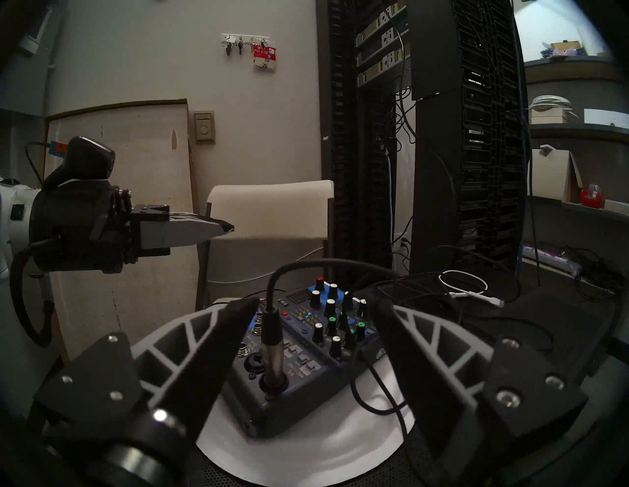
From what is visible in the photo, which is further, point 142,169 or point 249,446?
point 142,169

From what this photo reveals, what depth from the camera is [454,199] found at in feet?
1.627

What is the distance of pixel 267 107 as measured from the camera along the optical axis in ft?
3.469

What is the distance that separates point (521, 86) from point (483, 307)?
0.602 meters

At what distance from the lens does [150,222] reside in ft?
0.609

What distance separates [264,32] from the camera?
967 millimetres

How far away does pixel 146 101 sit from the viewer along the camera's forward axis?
0.816 m

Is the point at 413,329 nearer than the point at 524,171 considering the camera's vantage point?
Yes

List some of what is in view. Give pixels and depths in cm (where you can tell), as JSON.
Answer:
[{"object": "aux cable", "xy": [273, 344]}, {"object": "mixer", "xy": [306, 373], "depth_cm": 18.6}, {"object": "chair", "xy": [268, 210], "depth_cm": 86.8}]

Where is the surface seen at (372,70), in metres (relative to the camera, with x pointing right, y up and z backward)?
(0.243, 0.666, -0.877)

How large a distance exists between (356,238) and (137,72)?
4.046 ft

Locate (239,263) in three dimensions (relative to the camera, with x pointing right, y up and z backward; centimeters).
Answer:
(-35.6, -12.7, -118.2)

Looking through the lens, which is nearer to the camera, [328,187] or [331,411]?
[331,411]

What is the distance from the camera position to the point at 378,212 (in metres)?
1.216

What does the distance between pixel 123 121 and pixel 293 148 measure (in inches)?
28.76

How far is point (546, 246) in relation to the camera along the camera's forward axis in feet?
3.819

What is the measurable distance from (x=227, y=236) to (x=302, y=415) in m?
0.775

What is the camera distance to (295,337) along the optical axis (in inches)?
9.01
